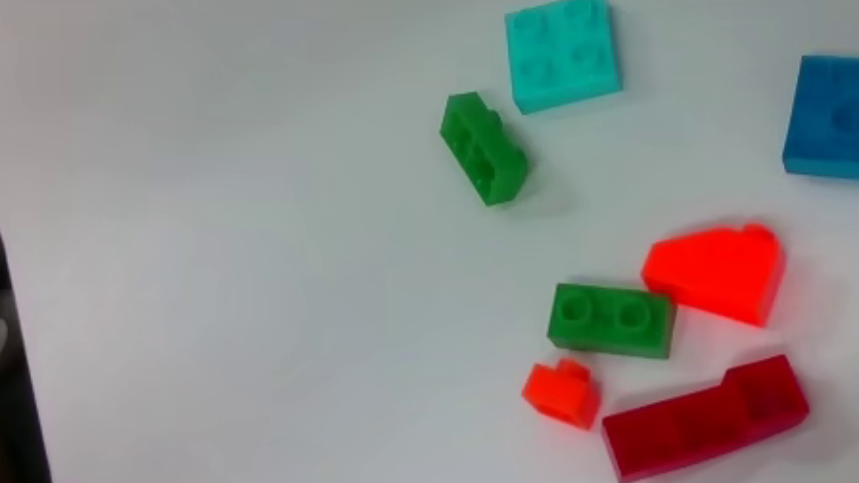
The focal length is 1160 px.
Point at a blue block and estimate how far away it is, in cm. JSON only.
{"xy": [856, 102], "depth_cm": 30.8}
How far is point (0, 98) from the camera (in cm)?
42.5
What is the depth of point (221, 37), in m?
0.40
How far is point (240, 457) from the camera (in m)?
0.33
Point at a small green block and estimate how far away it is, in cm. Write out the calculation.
Location: (608, 321)
Endpoints: (552, 314), (672, 327)
Size in pixels = √((672 - 552)² + (327 - 314)²) = 121 px
Physical size ≈ 3.2 cm
Depth = focal length · physical size / size in pixels = 1160 · 3.2 / 121 = 30.7 cm
